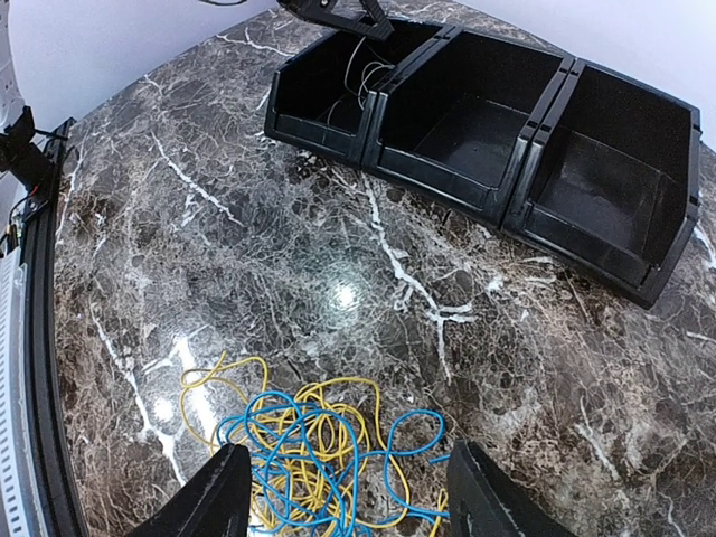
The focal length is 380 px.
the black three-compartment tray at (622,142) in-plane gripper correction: Right 0.256 meters, then up 0.073 meters.
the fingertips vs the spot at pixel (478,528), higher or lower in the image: Higher.
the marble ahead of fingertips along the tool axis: 0.255 meters.
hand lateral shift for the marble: Left 0.128 meters.
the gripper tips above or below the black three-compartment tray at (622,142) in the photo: Below.
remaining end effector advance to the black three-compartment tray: 0.245 meters.
